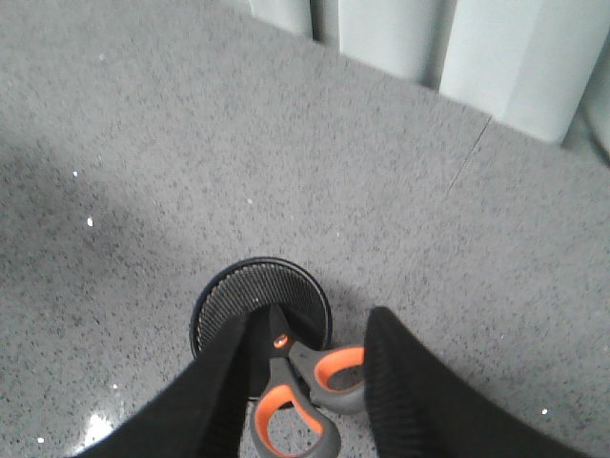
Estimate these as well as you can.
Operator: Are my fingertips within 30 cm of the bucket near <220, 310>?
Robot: yes
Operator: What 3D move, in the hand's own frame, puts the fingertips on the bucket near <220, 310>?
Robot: 5.7 cm to the left, 9.7 cm down and 17.6 cm forward
